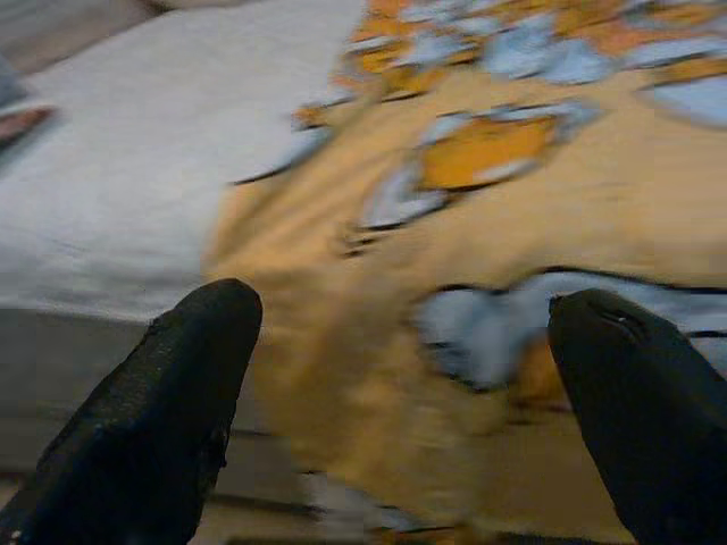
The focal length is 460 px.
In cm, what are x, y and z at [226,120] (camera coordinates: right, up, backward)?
(-19.9, 21.7, -65.4)

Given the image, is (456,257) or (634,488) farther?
(456,257)

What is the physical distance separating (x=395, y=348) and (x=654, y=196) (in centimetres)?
25.3

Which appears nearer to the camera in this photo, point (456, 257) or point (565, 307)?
point (565, 307)

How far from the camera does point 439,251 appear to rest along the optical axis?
40.8 centimetres

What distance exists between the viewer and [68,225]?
1.770 feet

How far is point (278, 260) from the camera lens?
0.437 m

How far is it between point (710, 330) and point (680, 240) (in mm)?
76

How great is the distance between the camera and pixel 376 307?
42.2 cm

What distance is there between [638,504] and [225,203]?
445mm

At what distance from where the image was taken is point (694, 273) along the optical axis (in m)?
0.357

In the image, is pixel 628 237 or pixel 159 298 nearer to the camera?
pixel 628 237

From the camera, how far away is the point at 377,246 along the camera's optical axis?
41.8cm

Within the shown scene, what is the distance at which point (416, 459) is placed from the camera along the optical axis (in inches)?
18.77

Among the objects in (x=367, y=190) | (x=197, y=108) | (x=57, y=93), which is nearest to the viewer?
(x=367, y=190)

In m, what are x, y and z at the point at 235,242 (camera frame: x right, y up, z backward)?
(-0.128, 0.031, -0.452)

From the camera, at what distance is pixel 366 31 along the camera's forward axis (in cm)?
85.6

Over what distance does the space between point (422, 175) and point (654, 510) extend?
39.7 centimetres

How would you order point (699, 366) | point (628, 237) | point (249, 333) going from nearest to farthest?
point (699, 366), point (249, 333), point (628, 237)

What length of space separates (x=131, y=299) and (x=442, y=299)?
331mm

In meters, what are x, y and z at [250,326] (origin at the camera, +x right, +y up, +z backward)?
(-0.024, -0.011, -0.096)

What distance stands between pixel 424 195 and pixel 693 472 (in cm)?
38.1

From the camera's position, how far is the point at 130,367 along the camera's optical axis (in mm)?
67
